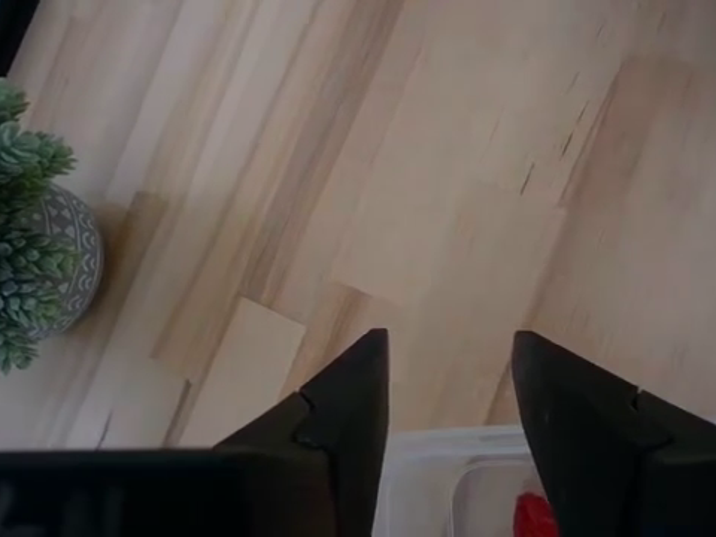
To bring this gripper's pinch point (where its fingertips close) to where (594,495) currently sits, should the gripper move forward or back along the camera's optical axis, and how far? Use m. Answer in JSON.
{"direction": "back", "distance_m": 0.042}

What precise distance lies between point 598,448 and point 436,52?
0.214 metres

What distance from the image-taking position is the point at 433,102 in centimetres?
22.9

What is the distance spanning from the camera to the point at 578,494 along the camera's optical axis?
0.071 meters

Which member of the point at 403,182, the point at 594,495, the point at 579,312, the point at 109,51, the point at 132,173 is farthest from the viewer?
the point at 109,51

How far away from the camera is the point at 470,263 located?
20.8 centimetres

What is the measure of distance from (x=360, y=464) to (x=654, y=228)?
0.540ft

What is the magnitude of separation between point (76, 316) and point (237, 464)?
27.5 centimetres

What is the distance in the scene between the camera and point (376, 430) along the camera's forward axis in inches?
3.47

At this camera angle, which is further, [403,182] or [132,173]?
[132,173]

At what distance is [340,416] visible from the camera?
0.067 metres

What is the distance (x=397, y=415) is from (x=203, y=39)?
0.244m

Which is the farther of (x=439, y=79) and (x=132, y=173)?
(x=132, y=173)

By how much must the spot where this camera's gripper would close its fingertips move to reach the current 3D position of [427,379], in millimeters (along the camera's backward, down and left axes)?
(-99, 28, -9)

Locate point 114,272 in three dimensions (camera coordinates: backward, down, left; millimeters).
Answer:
(-290, 2, 139)

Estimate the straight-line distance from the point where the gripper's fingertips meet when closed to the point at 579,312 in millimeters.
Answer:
104

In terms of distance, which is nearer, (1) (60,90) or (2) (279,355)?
(2) (279,355)

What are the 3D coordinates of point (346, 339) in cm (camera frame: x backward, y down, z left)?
(-22.5, 3.3, 0.5)

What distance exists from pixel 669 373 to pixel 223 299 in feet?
0.679

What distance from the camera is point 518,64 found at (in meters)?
0.215

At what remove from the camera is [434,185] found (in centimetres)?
22.1

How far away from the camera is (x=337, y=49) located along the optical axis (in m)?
0.257

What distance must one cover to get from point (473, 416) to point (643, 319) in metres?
0.078

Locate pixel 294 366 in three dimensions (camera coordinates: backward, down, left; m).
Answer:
(-0.234, 0.047, 0.030)

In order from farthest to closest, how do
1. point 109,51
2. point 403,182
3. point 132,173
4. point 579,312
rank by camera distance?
point 109,51 → point 132,173 → point 403,182 → point 579,312

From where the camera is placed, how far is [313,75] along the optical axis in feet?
0.853

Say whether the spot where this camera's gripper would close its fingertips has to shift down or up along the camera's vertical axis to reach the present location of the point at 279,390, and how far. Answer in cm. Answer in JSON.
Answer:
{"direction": "down", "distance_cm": 3.8}
